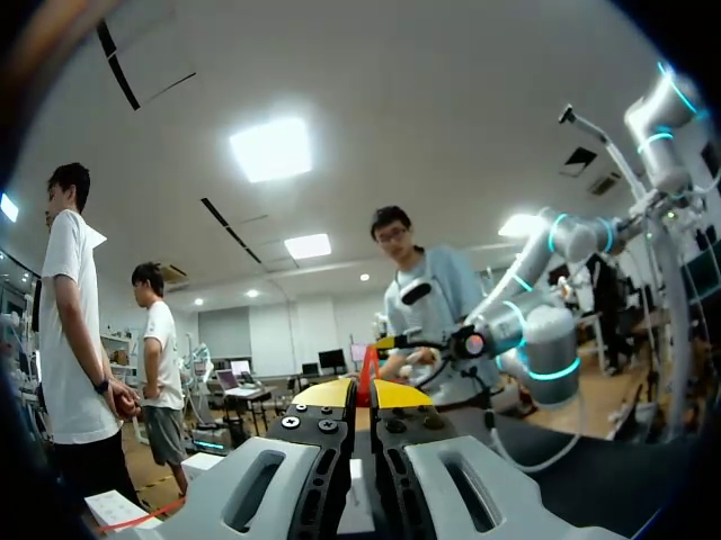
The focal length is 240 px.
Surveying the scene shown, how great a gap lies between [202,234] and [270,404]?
3.660m

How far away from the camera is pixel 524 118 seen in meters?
1.492

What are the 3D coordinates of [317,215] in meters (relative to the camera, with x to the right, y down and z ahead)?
(-0.566, -0.727, 2.683)

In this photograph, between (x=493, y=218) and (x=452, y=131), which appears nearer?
(x=452, y=131)

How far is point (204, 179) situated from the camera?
5.507 ft

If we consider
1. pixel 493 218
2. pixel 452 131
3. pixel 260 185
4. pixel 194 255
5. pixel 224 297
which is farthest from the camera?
pixel 224 297

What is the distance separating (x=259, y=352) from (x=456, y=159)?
511.3 centimetres

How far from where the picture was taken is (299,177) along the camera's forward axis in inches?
80.08

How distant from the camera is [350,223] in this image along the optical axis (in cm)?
298.2

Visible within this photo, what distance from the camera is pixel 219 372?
197.3cm

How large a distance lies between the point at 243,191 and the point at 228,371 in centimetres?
190.6

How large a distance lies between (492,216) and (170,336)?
410.0cm

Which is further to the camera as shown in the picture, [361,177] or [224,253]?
[224,253]

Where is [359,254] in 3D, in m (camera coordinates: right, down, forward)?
(-0.095, -0.377, 3.928)

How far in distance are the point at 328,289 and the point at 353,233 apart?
6.867 ft

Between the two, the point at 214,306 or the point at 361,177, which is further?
the point at 214,306

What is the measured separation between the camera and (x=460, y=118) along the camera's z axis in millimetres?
1583

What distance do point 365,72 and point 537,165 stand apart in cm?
235.8

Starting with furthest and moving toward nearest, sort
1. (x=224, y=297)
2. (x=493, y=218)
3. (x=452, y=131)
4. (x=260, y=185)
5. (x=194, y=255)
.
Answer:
1. (x=224, y=297)
2. (x=493, y=218)
3. (x=194, y=255)
4. (x=260, y=185)
5. (x=452, y=131)

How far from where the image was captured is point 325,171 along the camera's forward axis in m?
2.037

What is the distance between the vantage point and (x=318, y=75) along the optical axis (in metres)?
1.115

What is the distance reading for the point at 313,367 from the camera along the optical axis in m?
4.518

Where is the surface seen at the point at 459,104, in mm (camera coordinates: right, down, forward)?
(749, -1397, 1433)
